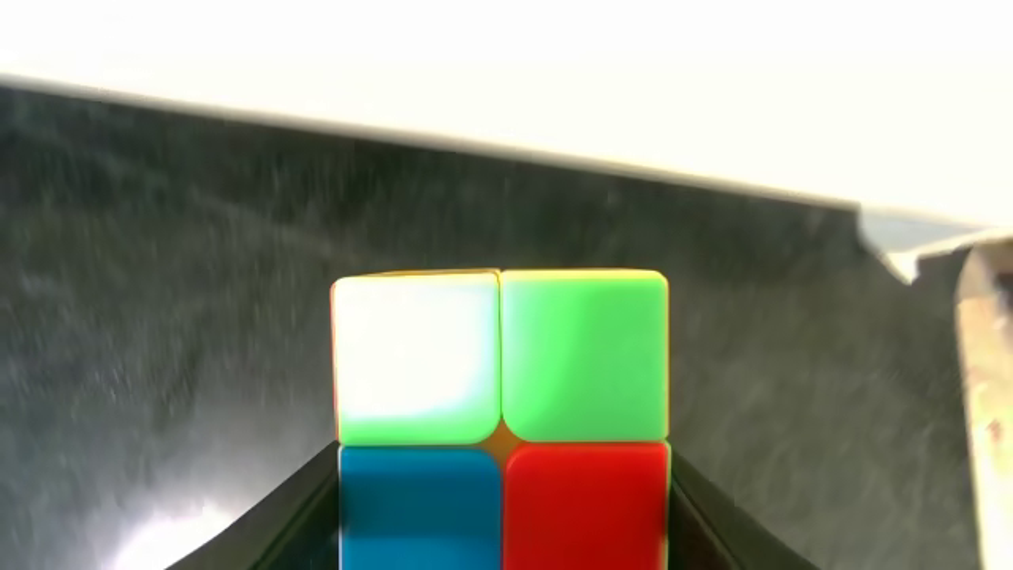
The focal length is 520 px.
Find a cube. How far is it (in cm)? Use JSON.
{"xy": [586, 315], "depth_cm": 8.5}
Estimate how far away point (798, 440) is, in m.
0.278
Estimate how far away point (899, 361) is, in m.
0.299
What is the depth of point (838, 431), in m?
0.283
